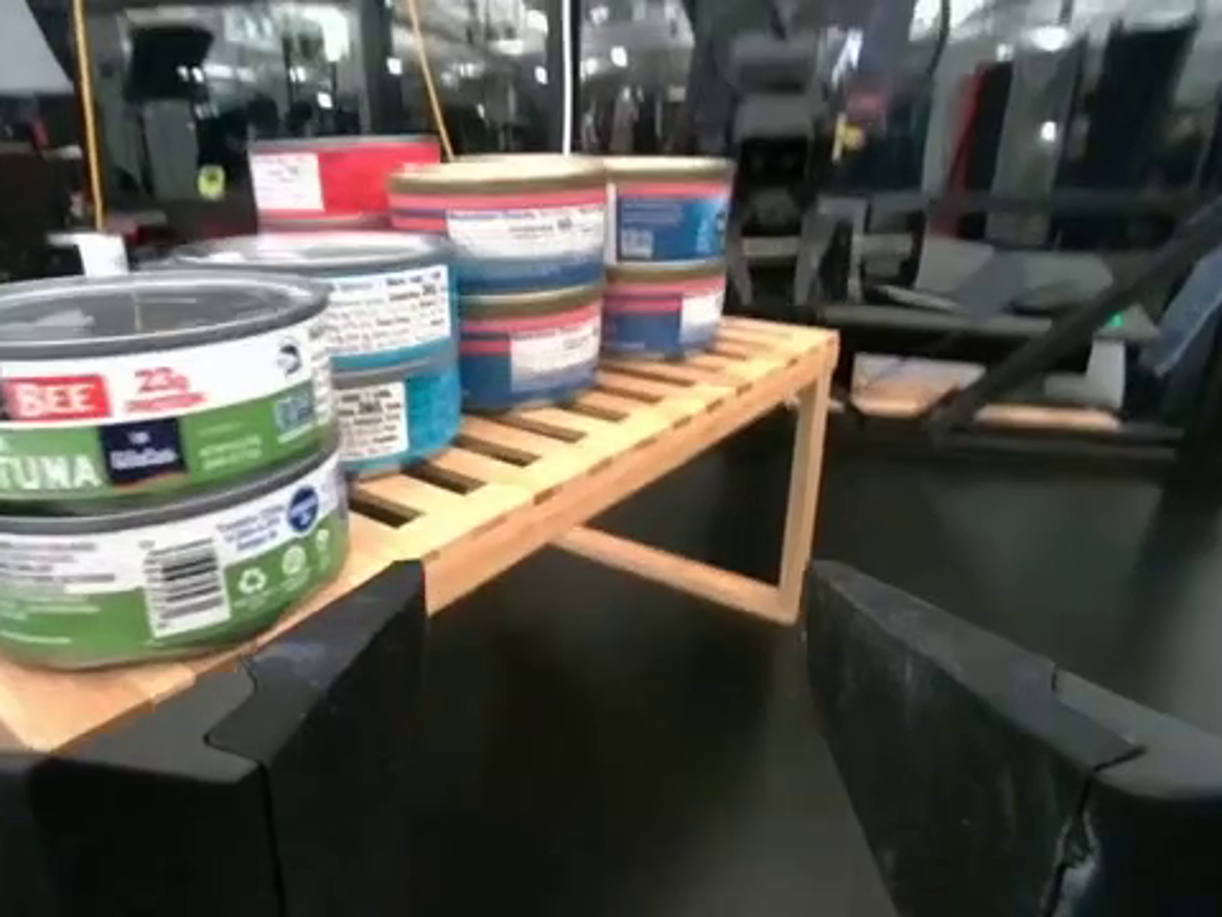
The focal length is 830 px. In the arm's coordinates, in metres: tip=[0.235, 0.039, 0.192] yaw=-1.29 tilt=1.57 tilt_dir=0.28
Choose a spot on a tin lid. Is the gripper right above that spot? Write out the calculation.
Tin lid: at (44, 329)
Where the gripper would land: below the picture
Offset right in the picture: about -0.095 m
Offset up in the picture: about 0.046 m
Picture right, in the arm's axes = (cos(yaw), sin(yaw)) = (cos(-1.29), sin(-1.29)) = (0.277, -0.961)
Picture up, in the arm's axes = (-sin(yaw), cos(yaw)) = (0.961, 0.277)
Move = offset right * picture right + offset up * picture up = -0.095 * (0.277, -0.961) + 0.046 * (0.961, 0.277) = (0.018, 0.104) m
Target = tip + move = (0.235, 0.039) + (0.018, 0.104) = (0.253, 0.143) m
Distance to move = sqrt(0.018^2 + 0.104^2) = 0.106 m
Lined up (within 0.02 m)? 0.106 >= 0.02, so no
